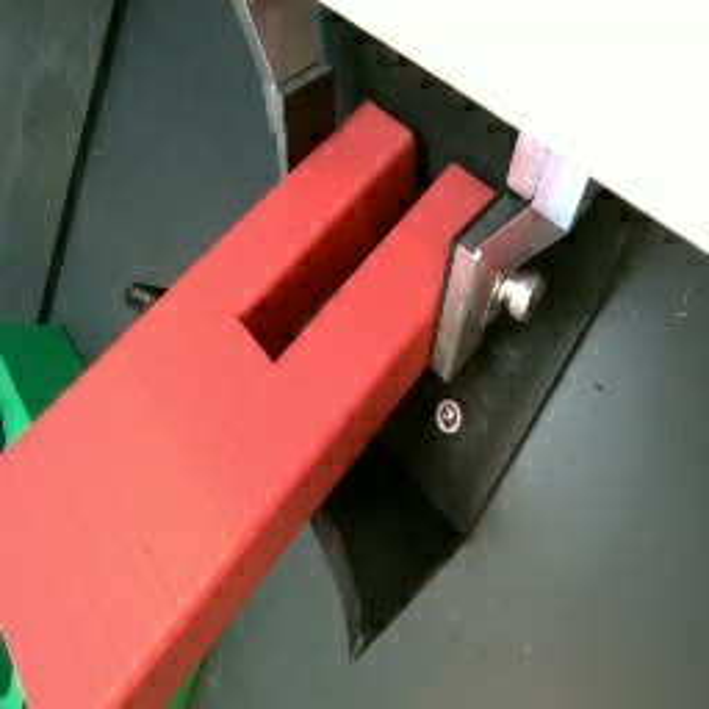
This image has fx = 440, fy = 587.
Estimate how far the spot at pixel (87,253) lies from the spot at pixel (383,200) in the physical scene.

About 0.267 metres

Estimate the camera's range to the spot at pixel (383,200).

About 0.152 metres

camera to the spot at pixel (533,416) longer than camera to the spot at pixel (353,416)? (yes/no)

Yes

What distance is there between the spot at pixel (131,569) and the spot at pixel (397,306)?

About 0.085 metres

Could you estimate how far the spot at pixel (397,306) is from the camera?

About 0.126 metres

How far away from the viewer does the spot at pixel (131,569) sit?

About 0.102 metres

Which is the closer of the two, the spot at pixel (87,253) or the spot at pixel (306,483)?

The spot at pixel (306,483)

